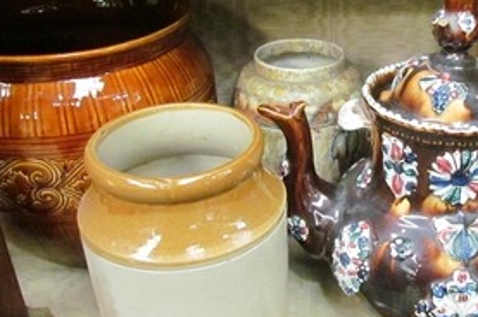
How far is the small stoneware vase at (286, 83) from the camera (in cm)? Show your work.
Edges: (326, 40), (326, 179)
Real size ≈ 13.5 cm
Apparent size = 179 - 40 = 139 px
Focal length ≈ 670 px
Depth = focal length × real size / apparent size = 670 × 13.5 / 139 = 65.1 cm
